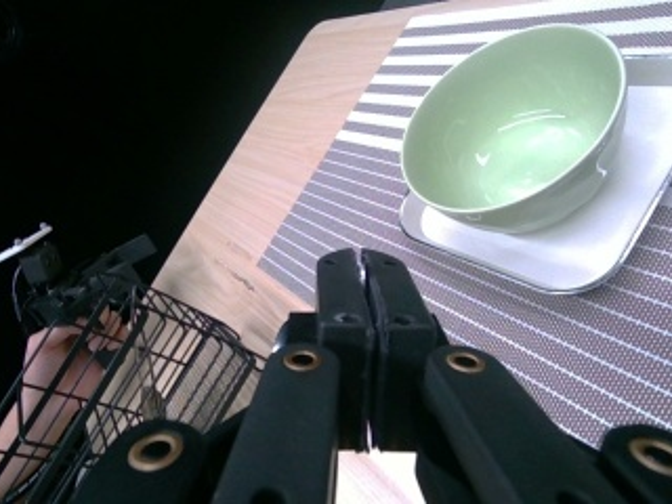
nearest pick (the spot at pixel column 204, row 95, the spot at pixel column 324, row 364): the spot at pixel column 324, row 364
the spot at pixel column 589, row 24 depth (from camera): 0.33 m
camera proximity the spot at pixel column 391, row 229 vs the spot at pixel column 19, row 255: the spot at pixel column 391, row 229
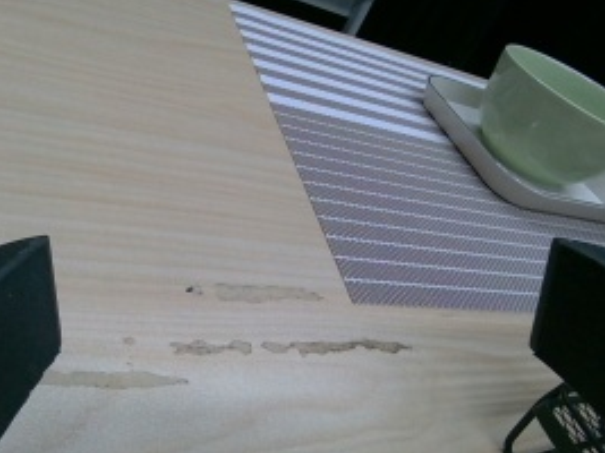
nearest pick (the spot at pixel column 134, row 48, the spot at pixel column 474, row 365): the spot at pixel column 474, row 365
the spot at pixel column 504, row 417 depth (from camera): 0.20 m
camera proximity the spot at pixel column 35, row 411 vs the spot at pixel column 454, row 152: the spot at pixel column 35, row 411
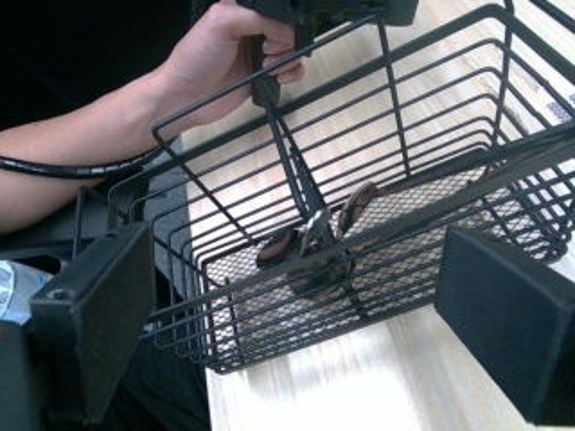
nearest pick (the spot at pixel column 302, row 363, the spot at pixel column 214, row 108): the spot at pixel column 302, row 363
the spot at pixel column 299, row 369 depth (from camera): 0.25 m
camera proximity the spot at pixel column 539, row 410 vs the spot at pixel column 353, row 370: the spot at pixel column 539, row 410
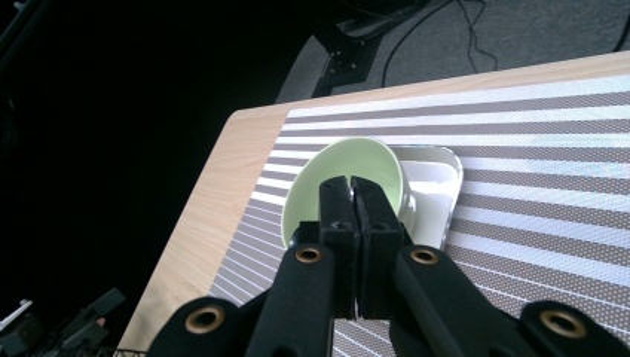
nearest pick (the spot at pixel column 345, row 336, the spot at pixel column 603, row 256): the spot at pixel column 603, row 256
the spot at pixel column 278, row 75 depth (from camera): 1.51 m
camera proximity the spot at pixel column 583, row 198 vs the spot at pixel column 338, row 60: the spot at pixel column 583, row 198
